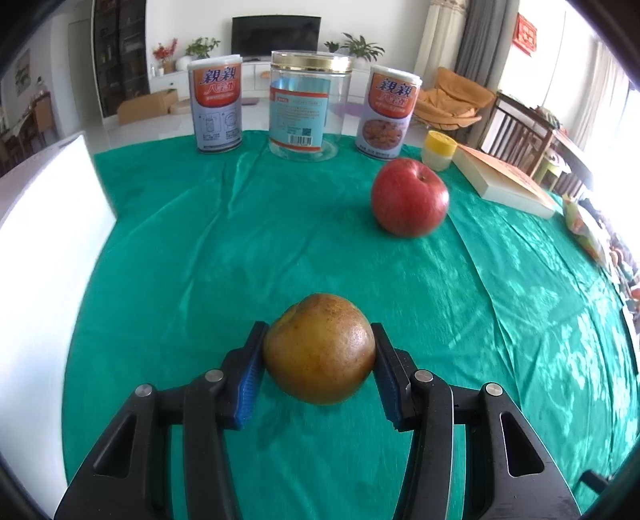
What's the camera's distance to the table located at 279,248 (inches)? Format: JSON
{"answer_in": 7}
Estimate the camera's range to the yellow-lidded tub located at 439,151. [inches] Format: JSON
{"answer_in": 11}
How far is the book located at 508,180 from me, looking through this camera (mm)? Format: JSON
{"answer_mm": 288}
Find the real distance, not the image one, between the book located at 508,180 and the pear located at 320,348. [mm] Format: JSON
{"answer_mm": 401}
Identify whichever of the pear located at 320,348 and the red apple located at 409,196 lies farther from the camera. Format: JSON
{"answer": "red apple"}
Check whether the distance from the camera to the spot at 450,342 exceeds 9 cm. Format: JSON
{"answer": true}
